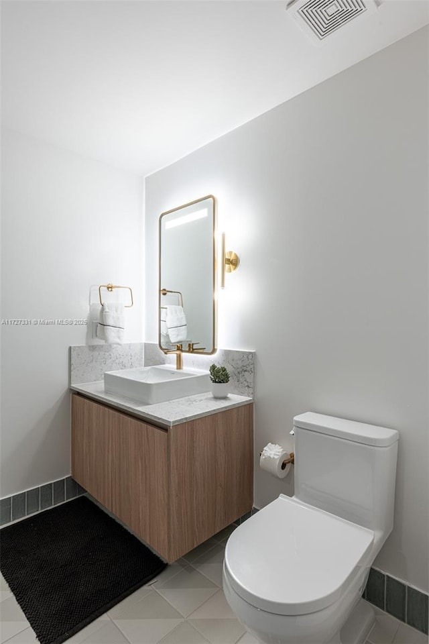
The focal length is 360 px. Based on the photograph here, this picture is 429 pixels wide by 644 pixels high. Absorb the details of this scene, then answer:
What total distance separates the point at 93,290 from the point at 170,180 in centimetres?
95

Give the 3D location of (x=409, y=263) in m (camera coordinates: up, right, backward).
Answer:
(0.23, 0.78, -1.44)

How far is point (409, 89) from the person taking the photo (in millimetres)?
1447

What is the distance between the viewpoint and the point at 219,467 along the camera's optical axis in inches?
71.9

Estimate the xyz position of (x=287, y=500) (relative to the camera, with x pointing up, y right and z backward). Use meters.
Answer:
(-0.74, 0.31, -1.50)

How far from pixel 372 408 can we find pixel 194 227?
4.94 feet

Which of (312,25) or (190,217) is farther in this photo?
(190,217)

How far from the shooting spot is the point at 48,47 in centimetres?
152

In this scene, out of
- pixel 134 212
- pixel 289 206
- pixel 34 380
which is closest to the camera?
pixel 289 206

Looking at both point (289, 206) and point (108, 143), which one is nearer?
point (289, 206)

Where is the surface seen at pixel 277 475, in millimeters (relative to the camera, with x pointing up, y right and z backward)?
(-751, 309, -1764)

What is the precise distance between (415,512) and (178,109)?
2.20m

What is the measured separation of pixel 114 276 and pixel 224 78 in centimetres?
147

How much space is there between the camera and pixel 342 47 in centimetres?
150

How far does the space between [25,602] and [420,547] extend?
1.66 m

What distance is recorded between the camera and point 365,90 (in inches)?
62.1

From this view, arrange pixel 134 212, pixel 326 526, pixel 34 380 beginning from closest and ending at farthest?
pixel 326 526 < pixel 34 380 < pixel 134 212

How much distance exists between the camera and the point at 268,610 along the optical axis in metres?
1.00

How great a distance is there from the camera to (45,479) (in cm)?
231

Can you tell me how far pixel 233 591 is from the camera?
1.09 metres

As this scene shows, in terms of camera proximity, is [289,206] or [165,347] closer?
[289,206]

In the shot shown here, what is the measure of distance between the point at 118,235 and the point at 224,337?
3.80 ft

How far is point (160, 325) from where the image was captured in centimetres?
262
